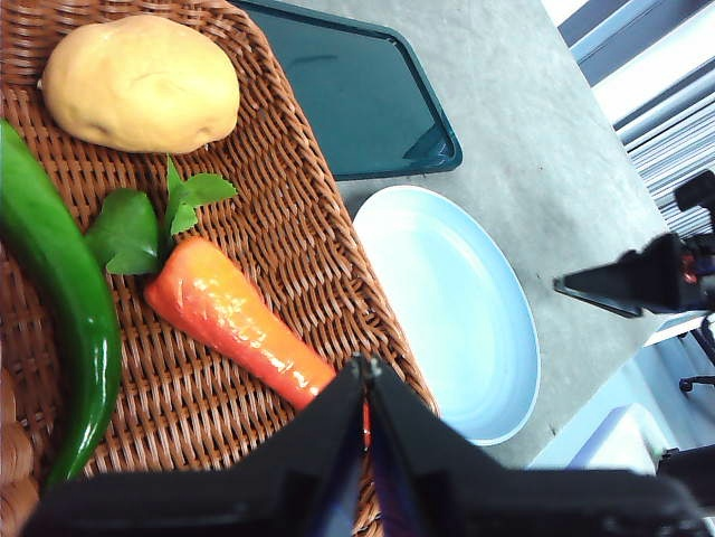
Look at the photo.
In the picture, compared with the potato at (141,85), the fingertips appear lower.
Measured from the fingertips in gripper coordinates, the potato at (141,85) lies 10 cm to the left, 7 cm up and 13 cm forward.
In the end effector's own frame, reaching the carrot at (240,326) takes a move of 6 cm to the left, 3 cm down and 9 cm forward.
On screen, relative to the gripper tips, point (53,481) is lower.
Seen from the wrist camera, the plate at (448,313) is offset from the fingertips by 7 cm to the right.
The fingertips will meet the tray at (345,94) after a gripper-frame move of 2 cm to the left, 6 cm up and 35 cm forward.
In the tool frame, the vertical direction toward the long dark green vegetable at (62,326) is down.
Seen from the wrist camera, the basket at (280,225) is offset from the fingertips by 5 cm to the left.
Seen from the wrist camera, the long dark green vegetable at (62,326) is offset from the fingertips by 12 cm to the left.
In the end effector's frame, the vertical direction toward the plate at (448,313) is down.
